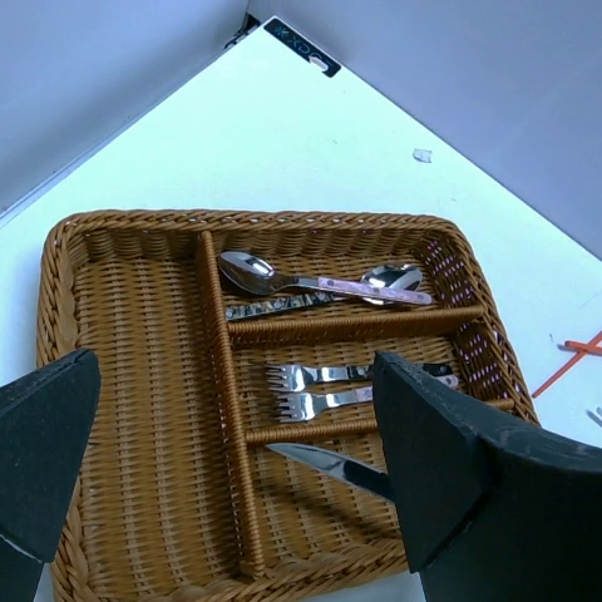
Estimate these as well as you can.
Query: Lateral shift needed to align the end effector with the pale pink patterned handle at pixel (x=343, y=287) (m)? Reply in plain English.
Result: Laterally, the pale pink patterned handle at pixel (x=343, y=287) lies away from the gripper tips by 0.089 metres right.
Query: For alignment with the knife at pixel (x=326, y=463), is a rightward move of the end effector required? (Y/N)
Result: Y
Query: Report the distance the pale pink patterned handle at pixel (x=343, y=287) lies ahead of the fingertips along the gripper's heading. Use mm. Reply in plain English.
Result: Looking down the gripper's axis, the fingertips are behind the pale pink patterned handle at pixel (x=343, y=287) by 223 millimetres.
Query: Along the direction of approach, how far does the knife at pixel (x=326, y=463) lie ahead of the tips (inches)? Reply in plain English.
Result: For the fingertips to be even with the knife at pixel (x=326, y=463), the arm must advance 2.3 inches.
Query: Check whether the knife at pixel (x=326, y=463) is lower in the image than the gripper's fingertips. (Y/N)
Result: Y.
